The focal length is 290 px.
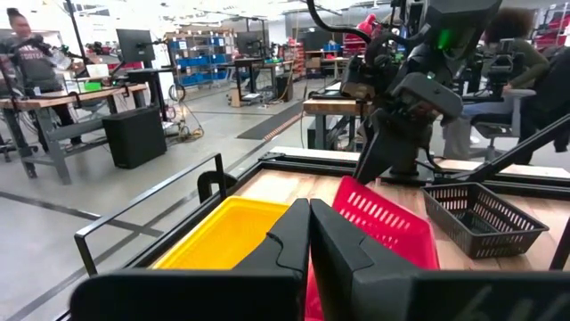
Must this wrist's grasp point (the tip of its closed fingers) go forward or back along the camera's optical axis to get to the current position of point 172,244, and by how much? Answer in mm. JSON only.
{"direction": "forward", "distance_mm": 394}

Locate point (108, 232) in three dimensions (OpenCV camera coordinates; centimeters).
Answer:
(-131.8, 51.1, 211.0)

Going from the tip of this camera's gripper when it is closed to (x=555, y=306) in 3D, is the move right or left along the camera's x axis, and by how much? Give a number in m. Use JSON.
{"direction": "right", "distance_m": 0.024}

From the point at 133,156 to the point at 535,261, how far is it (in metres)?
3.45

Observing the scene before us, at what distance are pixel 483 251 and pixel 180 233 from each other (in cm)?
49.6

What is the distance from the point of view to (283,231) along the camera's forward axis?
0.249ft

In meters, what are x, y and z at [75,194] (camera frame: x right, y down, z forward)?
(-1.990, 0.299, 2.685)

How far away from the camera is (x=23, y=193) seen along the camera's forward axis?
279.0 cm

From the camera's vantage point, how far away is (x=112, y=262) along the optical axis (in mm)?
1805

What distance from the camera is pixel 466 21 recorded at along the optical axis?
293 millimetres

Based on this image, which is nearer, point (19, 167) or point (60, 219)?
point (60, 219)

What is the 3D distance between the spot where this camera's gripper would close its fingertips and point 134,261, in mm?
442

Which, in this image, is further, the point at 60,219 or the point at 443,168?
the point at 60,219

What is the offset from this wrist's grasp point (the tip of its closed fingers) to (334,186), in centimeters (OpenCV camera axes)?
(10.3, 3.7, 57.8)

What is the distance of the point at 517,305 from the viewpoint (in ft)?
0.12

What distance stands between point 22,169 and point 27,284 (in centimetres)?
238.5

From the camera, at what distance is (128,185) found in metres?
2.80

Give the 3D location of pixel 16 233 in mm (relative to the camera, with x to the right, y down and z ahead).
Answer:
(-2056, 533, 2172)

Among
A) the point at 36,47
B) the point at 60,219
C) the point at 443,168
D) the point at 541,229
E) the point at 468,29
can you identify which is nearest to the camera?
the point at 468,29

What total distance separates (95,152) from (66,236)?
6.573 feet

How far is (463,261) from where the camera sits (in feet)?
1.41

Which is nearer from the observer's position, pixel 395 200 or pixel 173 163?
pixel 395 200

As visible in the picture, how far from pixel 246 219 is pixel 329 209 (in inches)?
12.45

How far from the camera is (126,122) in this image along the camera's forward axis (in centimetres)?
306.7

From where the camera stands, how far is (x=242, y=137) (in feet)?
12.82

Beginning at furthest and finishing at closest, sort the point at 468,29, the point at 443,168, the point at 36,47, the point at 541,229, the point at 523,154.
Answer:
the point at 36,47 > the point at 443,168 > the point at 523,154 > the point at 541,229 > the point at 468,29

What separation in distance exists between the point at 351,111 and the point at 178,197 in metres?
1.68
